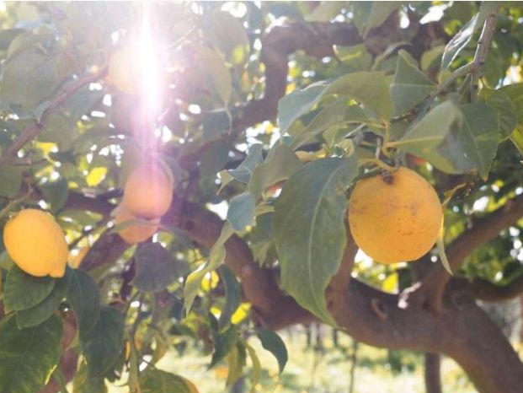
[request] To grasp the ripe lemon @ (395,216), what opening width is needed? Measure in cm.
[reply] 6.9 cm
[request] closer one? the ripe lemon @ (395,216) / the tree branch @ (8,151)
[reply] the ripe lemon
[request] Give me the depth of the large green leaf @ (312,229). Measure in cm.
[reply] 68.7 cm
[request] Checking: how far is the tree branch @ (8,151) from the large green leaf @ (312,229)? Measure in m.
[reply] 0.412 m
